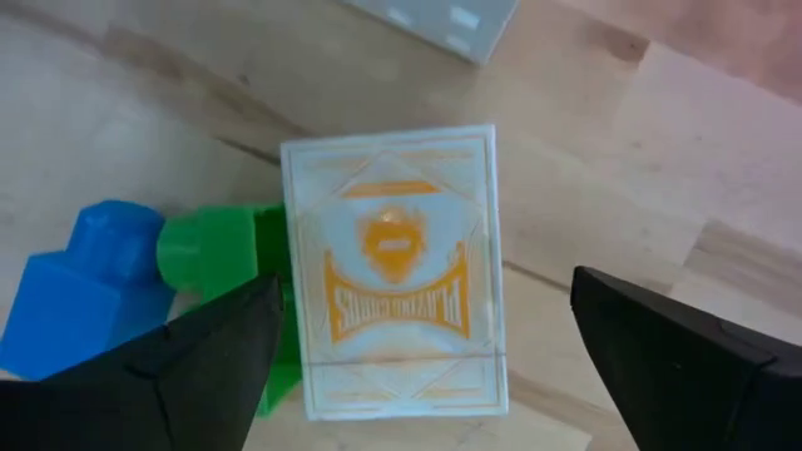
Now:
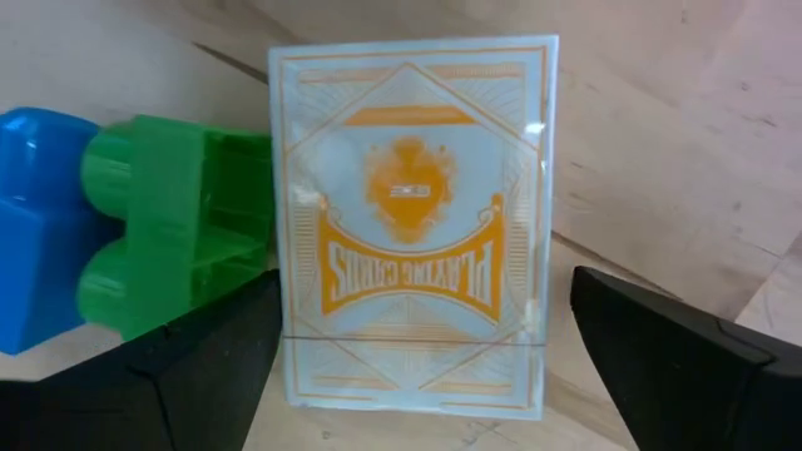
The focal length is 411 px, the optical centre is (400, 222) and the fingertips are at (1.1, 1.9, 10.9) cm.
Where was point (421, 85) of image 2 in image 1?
[398, 166]
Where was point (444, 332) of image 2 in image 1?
[428, 350]
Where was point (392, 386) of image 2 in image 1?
[391, 397]
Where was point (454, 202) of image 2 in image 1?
[428, 250]
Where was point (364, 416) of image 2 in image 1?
[371, 426]
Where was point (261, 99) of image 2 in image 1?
[273, 179]
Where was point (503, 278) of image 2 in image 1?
[469, 305]
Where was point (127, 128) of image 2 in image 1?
[193, 216]
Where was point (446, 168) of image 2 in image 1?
[420, 226]
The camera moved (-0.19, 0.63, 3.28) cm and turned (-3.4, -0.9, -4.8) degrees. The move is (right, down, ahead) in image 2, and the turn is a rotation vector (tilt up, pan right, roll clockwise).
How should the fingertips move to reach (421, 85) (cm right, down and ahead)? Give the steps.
In image 1: (398, 166)
Lens distortion: small
With the camera's turn undone = (398, 166) rotated by (3.4, 0.9, 4.8) degrees = (410, 141)
Parallax in y = 141 − 85 = 56 px
Pixels from centre = 141 − 222 = -81 px
Depth = (focal length × move down − pixels from centre × move ahead) / parallax = (411 × 0.63 − (-81) × 3.28) / 56 = (258.93 − (-265.68)) / 56 = 524.61 / 56 = 9.4 cm
Right of the camera = (x − centre x) × depth / focal length = (421 − 400) × 9.4 / 411 = 0.5 cm
Down from the camera = (y − centre y) × depth / focal length = (85 − 222) × 9.4 / 411 = -3.1 cm
Offset = (right, down, depth) − fingertips = (0.5, -3.1, 9.4) − (1.1, 1.9, 10.9) = (-0.6, -5.0, -1.5) cm
Is that point where the fingertips would close? no
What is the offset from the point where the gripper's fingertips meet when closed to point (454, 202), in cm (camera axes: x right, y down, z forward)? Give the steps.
In image 1: (428, 250)
Lens distortion: small
With the camera's turn undone = (428, 250) rotated by (3.4, 0.9, 4.8) degrees = (433, 228)
Parallax in y = 228 − 202 = 26 px
Pixels from centre = 228 − 222 = 6 px
Depth = (focal length × move down − pixels from centre × move ahead) / parallax = (411 × 0.63 − 6 × 3.28) / 26 = (258.93 − 19.68) / 26 = 239.25 / 26 = 9.2 cm
Right of the camera = (x − centre x) × depth / focal length = (454 − 400) × 9.2 / 411 = 1.2 cm
Down from the camera = (y − centre y) × depth / focal length = (202 − 222) × 9.2 / 411 = -0.4 cm
Offset = (right, down, depth) − fingertips = (1.2, -0.4, 9.2) − (1.1, 1.9, 10.9) = (0.1, -2.3, -1.7) cm
Is that point where the fingertips would close? no
